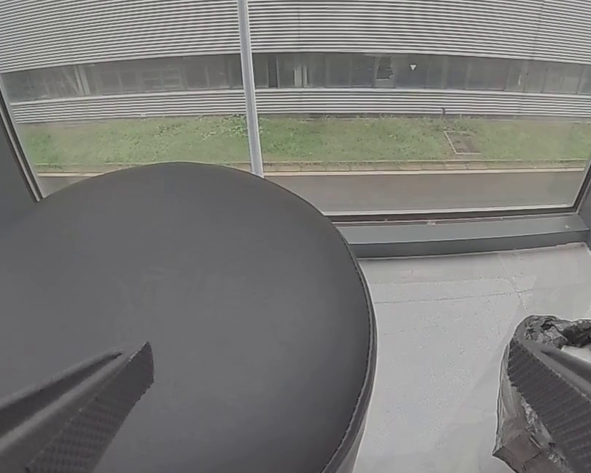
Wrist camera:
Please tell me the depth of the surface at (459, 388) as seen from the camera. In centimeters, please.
60.8
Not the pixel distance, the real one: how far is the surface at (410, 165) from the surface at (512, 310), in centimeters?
37.2
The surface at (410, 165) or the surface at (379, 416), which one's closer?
surface at (379, 416)
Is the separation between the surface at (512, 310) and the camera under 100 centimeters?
yep
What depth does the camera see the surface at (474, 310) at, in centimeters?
71.6
